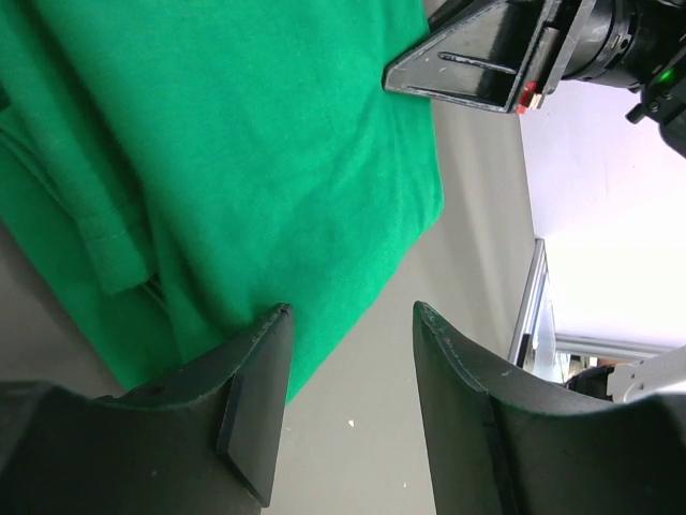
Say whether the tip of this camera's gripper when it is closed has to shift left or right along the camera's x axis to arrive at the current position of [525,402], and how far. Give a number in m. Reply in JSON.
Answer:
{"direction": "right", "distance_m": 0.026}

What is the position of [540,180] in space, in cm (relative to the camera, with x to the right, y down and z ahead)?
(32.6, -13.1, 70.5)

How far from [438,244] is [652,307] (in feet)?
2.195

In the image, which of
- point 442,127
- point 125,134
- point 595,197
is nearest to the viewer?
point 125,134

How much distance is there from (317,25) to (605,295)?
0.845m

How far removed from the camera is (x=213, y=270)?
121 millimetres

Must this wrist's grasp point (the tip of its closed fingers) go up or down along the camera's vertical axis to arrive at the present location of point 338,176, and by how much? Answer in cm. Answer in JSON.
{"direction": "up", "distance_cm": 5.4}

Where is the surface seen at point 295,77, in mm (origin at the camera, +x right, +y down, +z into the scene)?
(-21, -69, 161)

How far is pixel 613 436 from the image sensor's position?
3.8 centimetres

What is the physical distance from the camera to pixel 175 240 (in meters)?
0.116

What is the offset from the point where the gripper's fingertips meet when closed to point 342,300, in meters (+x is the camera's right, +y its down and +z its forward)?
(-0.003, -0.001, 0.027)

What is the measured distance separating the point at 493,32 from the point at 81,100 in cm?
22.3

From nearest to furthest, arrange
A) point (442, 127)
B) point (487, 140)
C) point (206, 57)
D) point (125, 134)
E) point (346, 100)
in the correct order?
point (125, 134) < point (206, 57) < point (346, 100) < point (442, 127) < point (487, 140)

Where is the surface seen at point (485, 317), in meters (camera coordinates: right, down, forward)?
(0.158, 0.068, 0.484)

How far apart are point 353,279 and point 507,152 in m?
0.447

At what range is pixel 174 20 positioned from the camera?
0.369ft

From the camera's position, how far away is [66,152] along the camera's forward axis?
9.7 cm

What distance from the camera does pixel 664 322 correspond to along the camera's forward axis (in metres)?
0.795

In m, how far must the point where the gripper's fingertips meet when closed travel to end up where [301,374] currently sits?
0.033

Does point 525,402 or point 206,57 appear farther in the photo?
point 206,57

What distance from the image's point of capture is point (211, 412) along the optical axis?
66mm

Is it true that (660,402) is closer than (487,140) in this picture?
Yes

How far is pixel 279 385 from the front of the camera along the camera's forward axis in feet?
0.392

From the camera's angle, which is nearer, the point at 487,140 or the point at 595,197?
the point at 487,140

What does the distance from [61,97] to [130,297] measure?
0.055 m

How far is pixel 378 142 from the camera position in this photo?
0.703 ft

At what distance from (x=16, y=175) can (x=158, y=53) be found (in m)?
0.045
